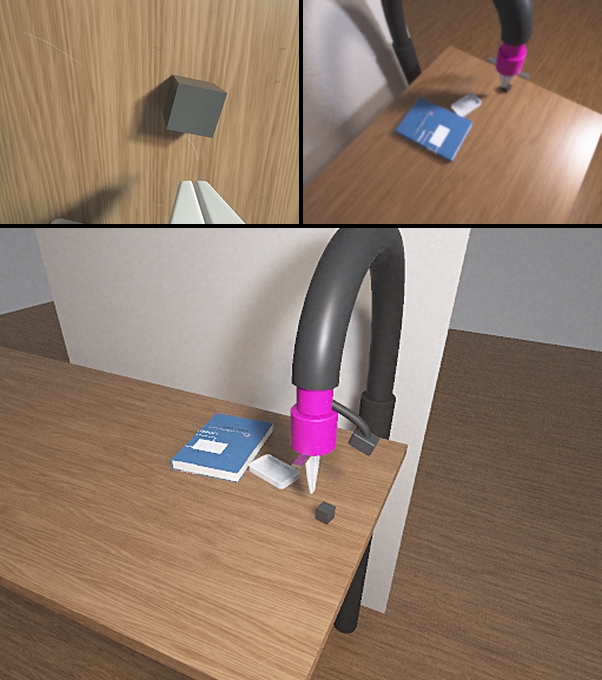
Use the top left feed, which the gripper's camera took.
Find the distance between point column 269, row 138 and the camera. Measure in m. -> Point column 269, row 138 sits about 0.158 metres away.
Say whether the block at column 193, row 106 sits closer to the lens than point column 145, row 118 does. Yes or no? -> Yes
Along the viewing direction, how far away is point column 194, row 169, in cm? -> 16.3 centimetres, roughly.
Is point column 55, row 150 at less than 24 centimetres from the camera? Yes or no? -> Yes
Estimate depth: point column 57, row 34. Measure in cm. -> Around 13.3 centimetres.
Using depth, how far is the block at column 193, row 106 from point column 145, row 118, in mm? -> Around 37 millimetres.
